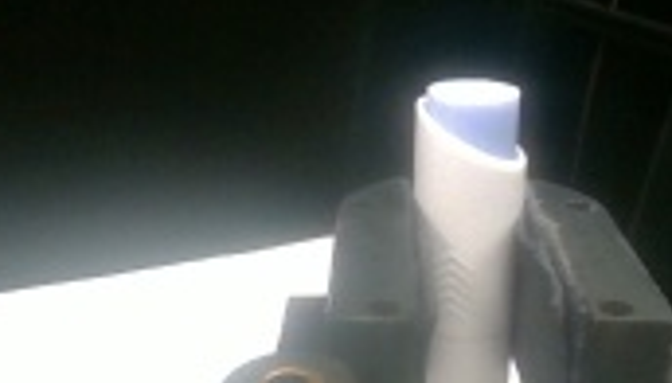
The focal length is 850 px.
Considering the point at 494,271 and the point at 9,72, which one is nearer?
the point at 494,271

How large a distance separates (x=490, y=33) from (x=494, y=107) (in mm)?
1264

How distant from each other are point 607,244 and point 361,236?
0.086 feet

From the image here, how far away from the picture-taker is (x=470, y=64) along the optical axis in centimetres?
131.3

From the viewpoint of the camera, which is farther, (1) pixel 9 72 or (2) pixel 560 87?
(2) pixel 560 87

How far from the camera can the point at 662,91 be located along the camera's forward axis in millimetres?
1274

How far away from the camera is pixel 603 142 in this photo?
4.535 ft

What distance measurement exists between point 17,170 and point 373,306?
38.73 inches

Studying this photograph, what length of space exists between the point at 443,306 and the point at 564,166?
54.96 inches

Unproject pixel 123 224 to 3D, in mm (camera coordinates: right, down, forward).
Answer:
(-263, 42, 1084)

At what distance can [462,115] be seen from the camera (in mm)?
92

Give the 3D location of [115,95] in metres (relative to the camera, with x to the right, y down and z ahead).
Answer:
(-0.257, -0.112, 1.026)

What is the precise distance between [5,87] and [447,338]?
94.3 cm

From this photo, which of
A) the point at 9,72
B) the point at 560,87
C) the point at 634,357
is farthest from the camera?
the point at 560,87

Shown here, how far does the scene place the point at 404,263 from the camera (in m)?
0.086

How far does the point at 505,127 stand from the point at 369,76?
3.704 feet

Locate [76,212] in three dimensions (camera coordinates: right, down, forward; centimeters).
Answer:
(-31.0, 2.7, 104.7)

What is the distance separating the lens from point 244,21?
42.83 inches

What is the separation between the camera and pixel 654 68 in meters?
1.285

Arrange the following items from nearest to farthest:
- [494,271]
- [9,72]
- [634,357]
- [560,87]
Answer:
[634,357] → [494,271] → [9,72] → [560,87]

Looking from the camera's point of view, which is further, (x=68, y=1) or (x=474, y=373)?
(x=68, y=1)

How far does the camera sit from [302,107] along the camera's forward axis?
1.178m

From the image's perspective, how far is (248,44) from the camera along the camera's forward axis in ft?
3.619
